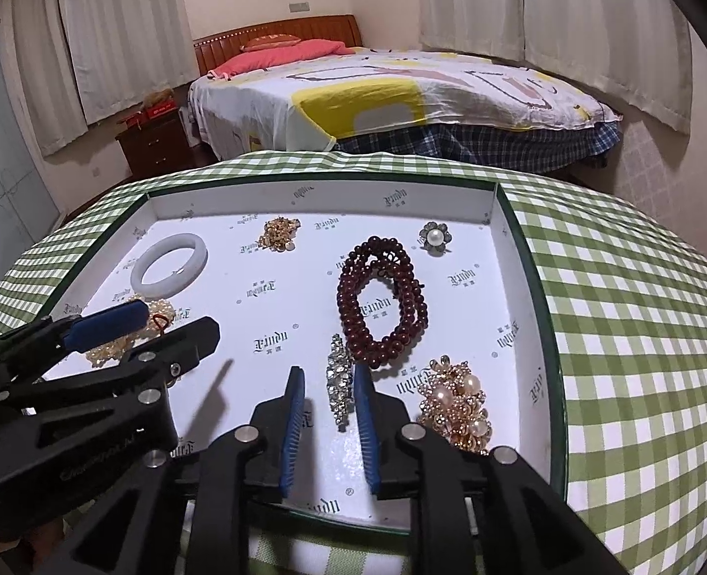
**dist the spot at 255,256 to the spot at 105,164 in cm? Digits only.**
248.9

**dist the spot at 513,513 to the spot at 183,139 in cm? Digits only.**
222.8

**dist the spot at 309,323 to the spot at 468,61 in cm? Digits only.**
149.2

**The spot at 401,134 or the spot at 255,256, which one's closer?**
spot at 255,256

